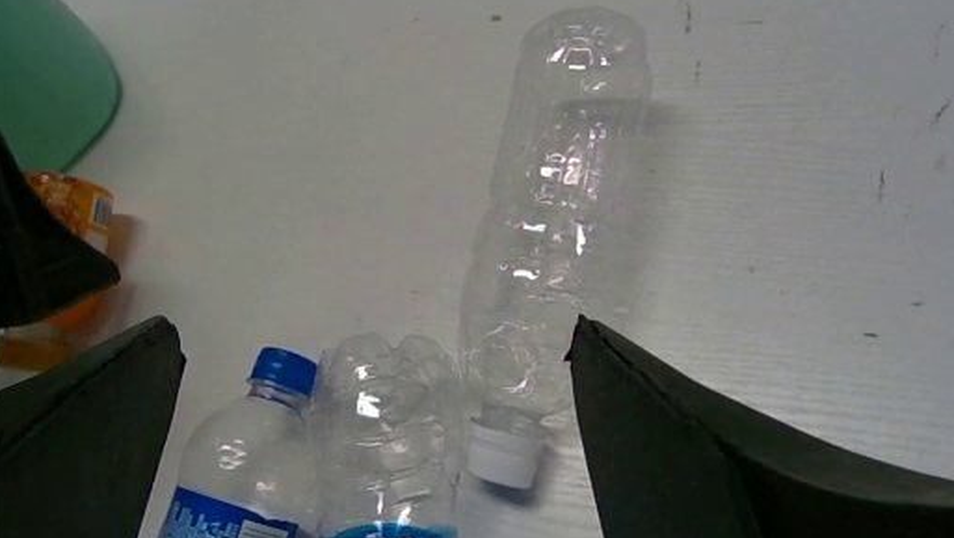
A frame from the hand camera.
To push the blue cap at column 283, row 369 toward the white cap at column 503, row 458, which side of the blue cap at column 283, row 369 does my hand go on, left or right, from the camera's view?
Answer:
left
To widen the gap between the blue cap at column 283, row 369 and the white cap at column 503, row 458 by nudging only the white cap at column 503, row 458, which side of the white cap at column 503, row 458 do you touch, right or left, in the camera's view?
Answer:
left
